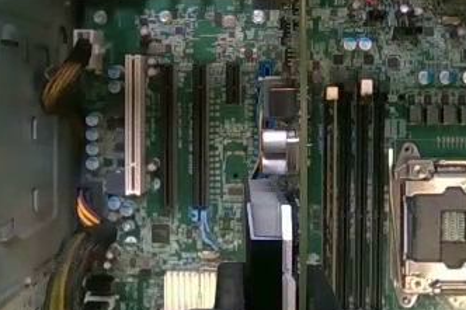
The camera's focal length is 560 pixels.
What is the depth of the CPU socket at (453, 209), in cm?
34.1
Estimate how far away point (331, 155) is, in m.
0.34
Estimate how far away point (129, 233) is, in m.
0.35
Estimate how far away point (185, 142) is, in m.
0.35
